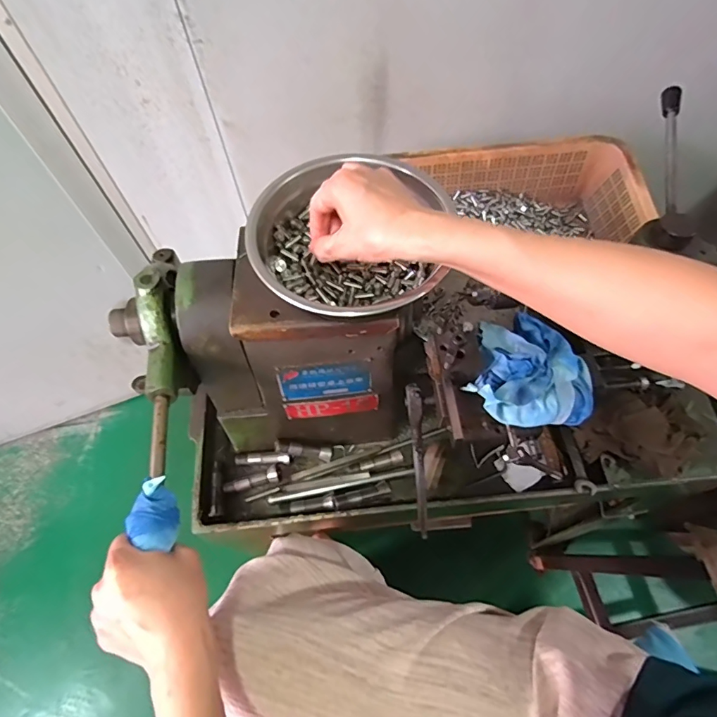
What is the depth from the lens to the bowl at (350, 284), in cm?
40.1
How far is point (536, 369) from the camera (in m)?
0.41
